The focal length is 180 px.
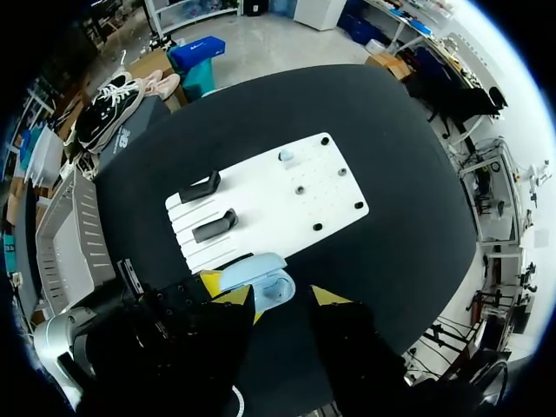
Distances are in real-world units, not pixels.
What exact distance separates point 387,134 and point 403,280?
1.006ft

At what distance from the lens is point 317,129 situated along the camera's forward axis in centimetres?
29.9

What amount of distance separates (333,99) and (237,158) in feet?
0.778

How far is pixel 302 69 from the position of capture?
32.0 cm

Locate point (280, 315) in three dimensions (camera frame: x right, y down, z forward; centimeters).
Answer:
(-0.3, 15.3, 25.8)

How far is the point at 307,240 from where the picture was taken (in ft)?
0.877

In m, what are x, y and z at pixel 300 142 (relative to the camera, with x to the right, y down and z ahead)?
(0.030, -0.124, 0.283)

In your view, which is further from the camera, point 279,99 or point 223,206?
point 279,99

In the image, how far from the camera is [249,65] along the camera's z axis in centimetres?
116.8

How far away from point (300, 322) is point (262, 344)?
0.073 metres

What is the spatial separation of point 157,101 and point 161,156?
378 millimetres

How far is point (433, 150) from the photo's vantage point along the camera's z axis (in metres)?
0.338

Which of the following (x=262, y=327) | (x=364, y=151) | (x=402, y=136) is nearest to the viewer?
(x=262, y=327)

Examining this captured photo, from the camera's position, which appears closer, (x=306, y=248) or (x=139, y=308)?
(x=139, y=308)

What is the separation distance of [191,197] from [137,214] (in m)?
0.129

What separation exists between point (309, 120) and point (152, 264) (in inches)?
14.76

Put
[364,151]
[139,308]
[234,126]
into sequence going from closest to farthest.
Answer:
1. [139,308]
2. [234,126]
3. [364,151]

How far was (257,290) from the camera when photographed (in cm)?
12.2

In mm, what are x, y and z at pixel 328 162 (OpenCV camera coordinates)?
(77, -91, 284)

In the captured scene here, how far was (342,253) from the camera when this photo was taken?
279 mm

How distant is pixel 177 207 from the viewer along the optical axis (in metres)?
0.251

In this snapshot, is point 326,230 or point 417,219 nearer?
point 326,230

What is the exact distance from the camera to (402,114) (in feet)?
1.111
